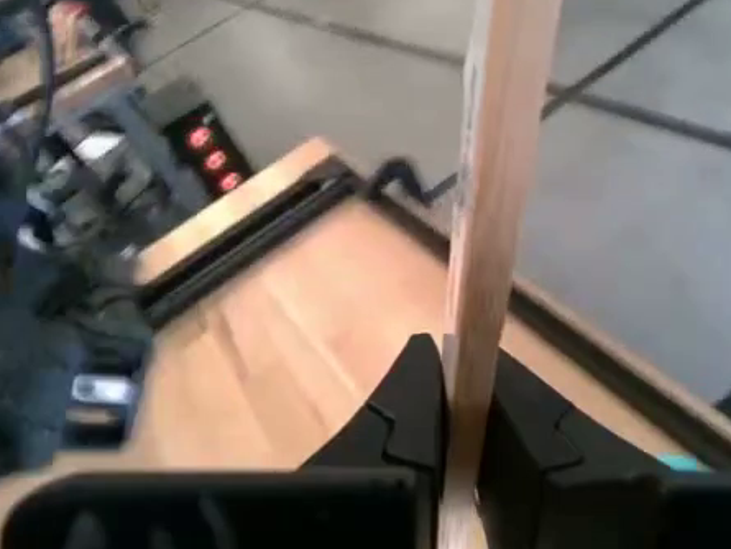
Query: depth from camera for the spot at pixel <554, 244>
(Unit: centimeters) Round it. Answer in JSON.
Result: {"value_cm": 163}
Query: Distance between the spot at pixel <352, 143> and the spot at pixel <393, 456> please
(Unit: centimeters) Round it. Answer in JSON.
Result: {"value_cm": 236}
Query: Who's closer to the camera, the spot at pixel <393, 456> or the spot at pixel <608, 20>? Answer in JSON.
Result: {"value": "spot at pixel <393, 456>"}
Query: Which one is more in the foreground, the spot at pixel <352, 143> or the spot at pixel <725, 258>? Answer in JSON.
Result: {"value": "spot at pixel <725, 258>"}
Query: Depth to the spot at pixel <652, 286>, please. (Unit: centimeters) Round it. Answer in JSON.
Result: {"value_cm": 139}
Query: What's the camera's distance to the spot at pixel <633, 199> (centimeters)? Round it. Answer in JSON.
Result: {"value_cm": 162}
